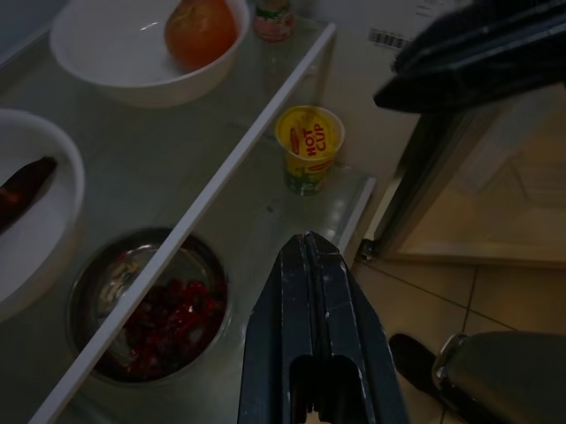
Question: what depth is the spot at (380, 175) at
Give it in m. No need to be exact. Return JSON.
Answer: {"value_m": 0.50}

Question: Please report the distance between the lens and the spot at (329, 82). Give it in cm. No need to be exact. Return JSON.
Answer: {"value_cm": 41}

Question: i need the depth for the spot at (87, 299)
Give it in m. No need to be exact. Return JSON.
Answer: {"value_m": 0.39}

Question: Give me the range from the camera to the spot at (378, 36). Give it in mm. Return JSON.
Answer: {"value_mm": 339}

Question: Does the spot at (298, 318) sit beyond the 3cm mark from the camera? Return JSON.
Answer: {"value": true}

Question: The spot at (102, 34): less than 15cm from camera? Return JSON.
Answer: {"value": false}

